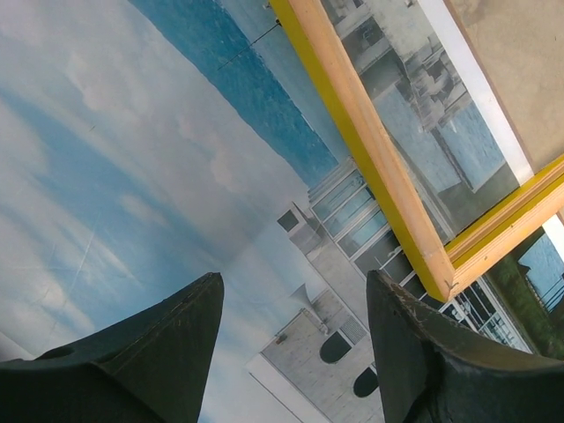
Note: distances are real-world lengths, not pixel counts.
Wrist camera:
range the point at <33, 89> to the point at <426, 322>: 7.2 inches.
distance camera to the point at <300, 58>: 7.8 inches.
front-most of the point at <196, 61>, the point at <469, 307>: The point at <196, 61>.
the point at <469, 307> → the point at <196, 61> length: 8.8 inches.
